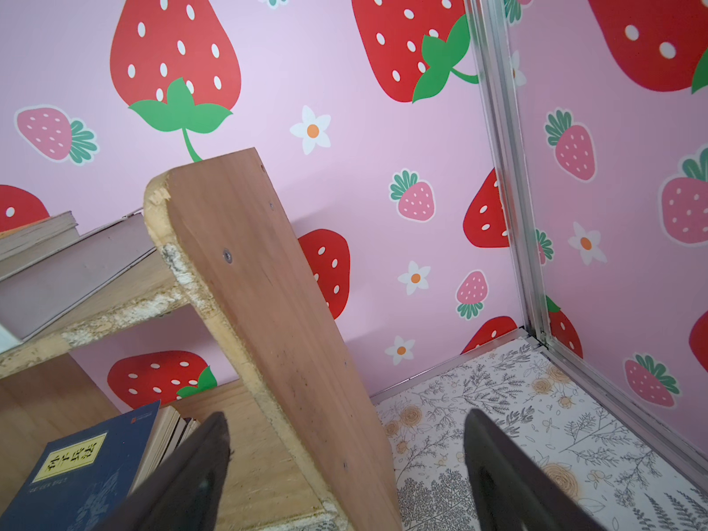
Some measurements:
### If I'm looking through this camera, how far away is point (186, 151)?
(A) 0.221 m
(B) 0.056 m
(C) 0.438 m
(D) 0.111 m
C

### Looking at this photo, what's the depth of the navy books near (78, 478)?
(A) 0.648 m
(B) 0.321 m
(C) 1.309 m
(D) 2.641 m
B

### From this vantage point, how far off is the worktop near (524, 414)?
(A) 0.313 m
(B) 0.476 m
B

